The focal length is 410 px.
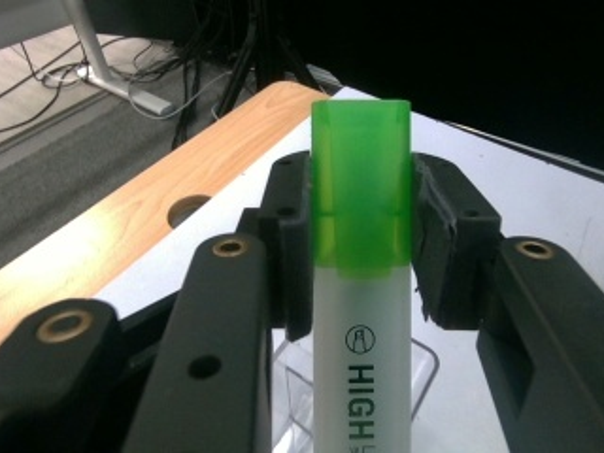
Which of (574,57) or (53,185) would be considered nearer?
(574,57)

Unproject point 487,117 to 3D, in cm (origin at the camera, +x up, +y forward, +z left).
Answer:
(23.9, 87.2, -40.9)

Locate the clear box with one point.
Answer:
(297, 391)

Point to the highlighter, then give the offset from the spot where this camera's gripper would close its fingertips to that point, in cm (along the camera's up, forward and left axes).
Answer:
(361, 274), offset (-1.5, -2.0, 0.0)

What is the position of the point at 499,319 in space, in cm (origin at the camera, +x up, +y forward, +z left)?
(-1.8, 7.4, -3.7)

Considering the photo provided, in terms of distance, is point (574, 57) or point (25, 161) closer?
point (574, 57)

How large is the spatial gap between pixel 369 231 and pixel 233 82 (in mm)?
1412

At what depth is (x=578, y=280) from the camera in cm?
6.6

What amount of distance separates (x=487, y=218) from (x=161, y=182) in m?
0.39

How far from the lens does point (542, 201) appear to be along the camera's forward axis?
1.238 feet

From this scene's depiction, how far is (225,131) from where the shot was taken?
48.1 cm

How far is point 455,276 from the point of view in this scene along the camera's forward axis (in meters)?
0.08

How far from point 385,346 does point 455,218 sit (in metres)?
0.03

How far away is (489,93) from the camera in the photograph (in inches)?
33.33

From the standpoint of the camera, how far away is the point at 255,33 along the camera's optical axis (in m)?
1.33

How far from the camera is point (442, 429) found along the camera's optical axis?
24.5cm

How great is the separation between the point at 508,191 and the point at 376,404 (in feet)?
1.18

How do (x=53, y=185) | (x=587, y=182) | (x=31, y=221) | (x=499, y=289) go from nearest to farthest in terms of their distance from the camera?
(x=499, y=289) → (x=587, y=182) → (x=31, y=221) → (x=53, y=185)

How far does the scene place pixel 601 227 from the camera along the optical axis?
354 mm
